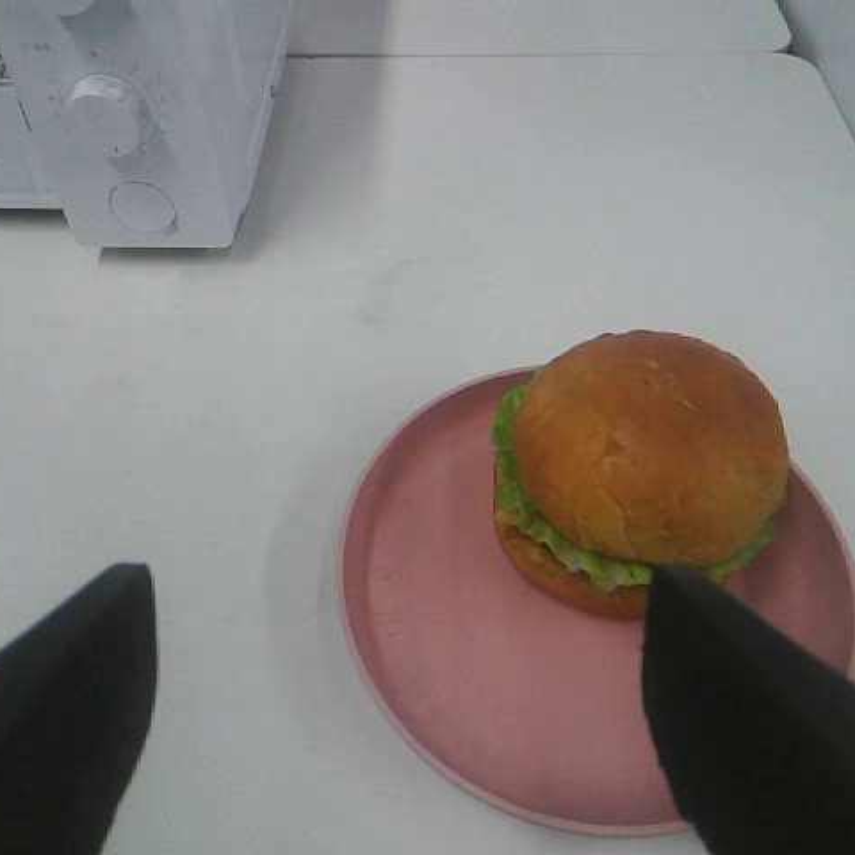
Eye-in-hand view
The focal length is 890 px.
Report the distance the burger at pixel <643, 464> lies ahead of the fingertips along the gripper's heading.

Roughly 17.4 cm.

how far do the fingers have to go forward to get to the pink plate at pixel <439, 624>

Roughly 21.4 cm.

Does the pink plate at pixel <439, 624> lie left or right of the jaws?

Right.

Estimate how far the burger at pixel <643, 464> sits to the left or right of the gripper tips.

Right: 8.6 cm.

